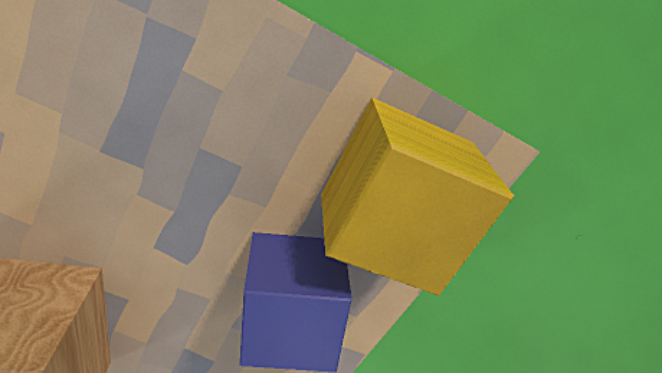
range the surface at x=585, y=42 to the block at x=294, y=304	5.1 in
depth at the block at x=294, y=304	6.4 in
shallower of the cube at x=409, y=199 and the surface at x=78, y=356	the cube at x=409, y=199
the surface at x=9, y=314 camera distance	6.5 in
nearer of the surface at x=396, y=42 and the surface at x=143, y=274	the surface at x=396, y=42
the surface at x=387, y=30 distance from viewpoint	6.2 in
